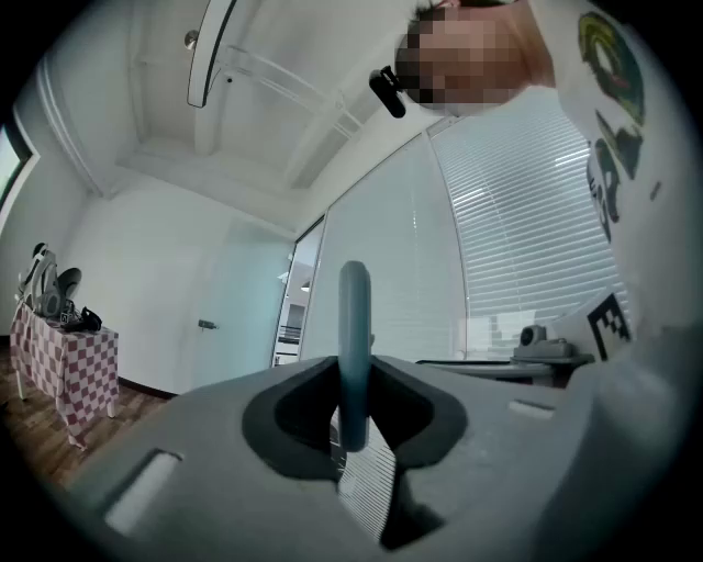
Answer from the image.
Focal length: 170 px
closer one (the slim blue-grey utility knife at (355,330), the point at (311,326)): the slim blue-grey utility knife at (355,330)
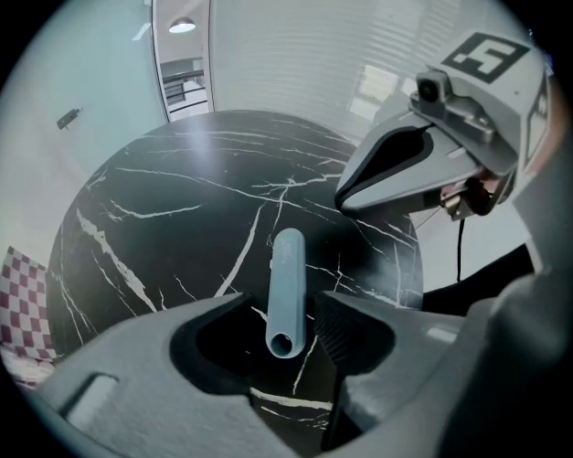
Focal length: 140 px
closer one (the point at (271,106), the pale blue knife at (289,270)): the pale blue knife at (289,270)
